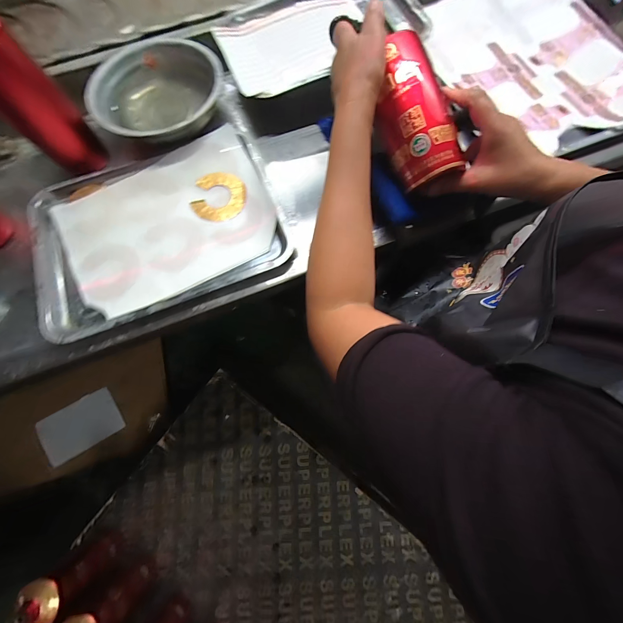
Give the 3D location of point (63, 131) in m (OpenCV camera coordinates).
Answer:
(-0.363, -0.263, 0.402)

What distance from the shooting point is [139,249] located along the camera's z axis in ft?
1.289

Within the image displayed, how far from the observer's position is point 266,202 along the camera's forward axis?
399mm

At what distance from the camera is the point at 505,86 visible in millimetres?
458

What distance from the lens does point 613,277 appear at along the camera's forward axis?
19.0 centimetres

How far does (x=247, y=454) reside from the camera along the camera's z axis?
0.657 metres

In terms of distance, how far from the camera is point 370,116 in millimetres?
279

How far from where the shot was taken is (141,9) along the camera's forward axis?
0.532 meters

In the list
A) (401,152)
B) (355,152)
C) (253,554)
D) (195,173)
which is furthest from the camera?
(253,554)

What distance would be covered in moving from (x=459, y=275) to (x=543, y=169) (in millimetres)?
138

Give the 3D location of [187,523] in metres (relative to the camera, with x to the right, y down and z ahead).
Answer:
(-0.280, 0.478, 0.620)

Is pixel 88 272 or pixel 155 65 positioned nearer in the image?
pixel 88 272

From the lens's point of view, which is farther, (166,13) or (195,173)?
(166,13)

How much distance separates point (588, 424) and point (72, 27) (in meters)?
0.924

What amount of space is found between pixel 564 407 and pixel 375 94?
311 mm

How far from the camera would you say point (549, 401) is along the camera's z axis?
115mm

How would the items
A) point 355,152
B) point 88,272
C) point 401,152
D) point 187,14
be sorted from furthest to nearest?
point 187,14 > point 88,272 > point 401,152 > point 355,152

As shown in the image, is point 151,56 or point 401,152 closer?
point 401,152

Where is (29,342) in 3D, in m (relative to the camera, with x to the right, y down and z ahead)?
(-0.379, 0.042, 0.369)

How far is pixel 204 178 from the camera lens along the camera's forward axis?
42.6 centimetres

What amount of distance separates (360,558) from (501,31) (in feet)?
3.688

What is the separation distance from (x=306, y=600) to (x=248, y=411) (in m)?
0.414

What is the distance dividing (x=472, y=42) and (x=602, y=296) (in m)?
0.628
